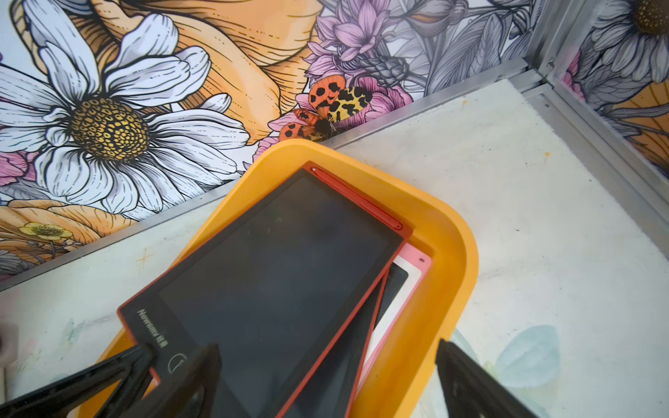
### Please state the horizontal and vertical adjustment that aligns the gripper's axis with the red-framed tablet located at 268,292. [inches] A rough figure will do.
left 2 in / down 2 in

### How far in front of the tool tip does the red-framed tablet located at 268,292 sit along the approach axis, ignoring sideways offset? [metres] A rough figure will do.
0.09 m

